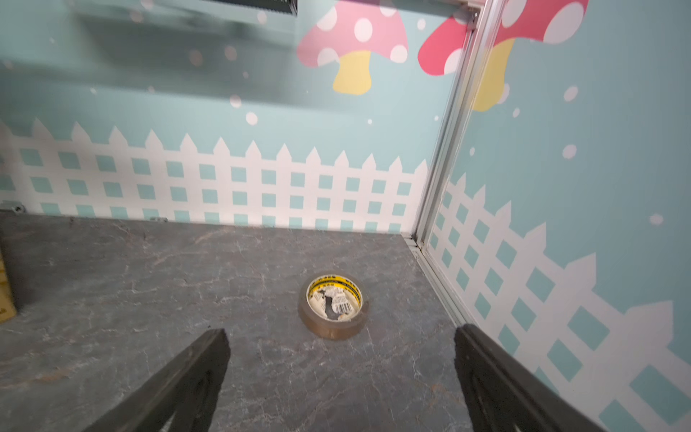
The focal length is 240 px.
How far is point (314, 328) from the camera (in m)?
0.313
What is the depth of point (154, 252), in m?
0.404
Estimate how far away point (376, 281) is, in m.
0.419
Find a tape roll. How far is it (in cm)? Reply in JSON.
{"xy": [342, 327], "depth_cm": 30.8}
